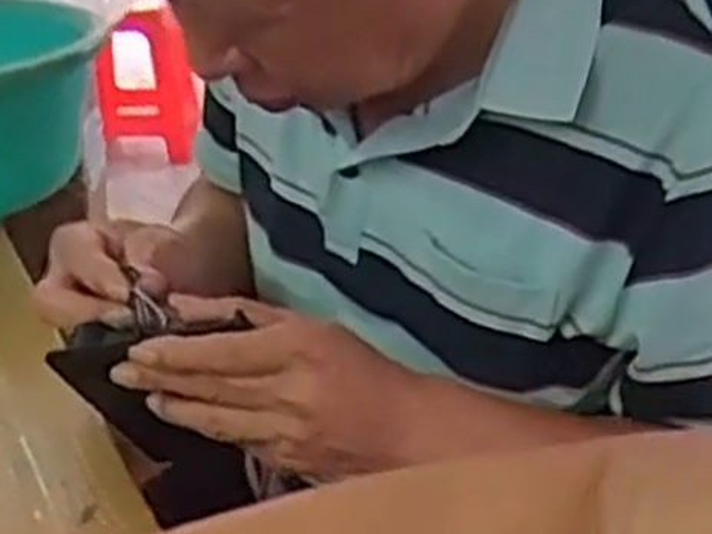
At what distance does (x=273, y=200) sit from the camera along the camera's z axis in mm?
801

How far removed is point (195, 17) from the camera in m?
0.591

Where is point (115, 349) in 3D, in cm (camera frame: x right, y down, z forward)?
(-12.2, 4.2, 61.5)

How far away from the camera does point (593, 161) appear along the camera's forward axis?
0.622m

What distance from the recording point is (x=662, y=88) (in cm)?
59.0

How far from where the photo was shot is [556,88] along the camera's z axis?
598 millimetres

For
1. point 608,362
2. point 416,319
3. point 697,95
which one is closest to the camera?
point 697,95

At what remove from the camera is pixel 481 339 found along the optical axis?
0.677 metres

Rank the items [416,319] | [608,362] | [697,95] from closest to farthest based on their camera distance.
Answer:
[697,95] → [608,362] → [416,319]

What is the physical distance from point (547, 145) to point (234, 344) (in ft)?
0.641

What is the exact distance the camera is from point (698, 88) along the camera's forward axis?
1.909 feet

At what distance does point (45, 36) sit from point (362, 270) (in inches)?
23.26

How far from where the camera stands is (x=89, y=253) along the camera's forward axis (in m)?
0.682

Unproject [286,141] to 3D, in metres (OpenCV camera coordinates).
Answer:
(-0.044, -0.081, 0.776)

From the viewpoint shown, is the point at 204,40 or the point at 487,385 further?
the point at 487,385

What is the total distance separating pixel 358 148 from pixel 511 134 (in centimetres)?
10.6

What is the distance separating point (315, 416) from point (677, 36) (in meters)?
0.266

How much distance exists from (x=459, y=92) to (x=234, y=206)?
0.328 m

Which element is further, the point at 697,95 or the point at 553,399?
the point at 553,399

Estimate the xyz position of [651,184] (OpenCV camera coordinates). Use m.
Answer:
(0.150, -0.042, 0.593)

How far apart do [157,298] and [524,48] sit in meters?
0.235

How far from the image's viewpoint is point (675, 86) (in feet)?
1.929

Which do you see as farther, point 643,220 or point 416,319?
point 416,319
